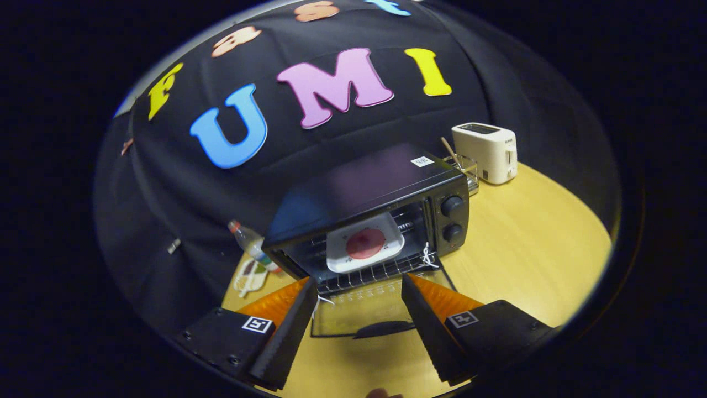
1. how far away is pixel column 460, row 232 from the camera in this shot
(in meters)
0.253 m.
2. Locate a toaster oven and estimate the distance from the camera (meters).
column 381, row 204, 0.228 m
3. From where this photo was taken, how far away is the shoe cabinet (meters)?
Not in view.
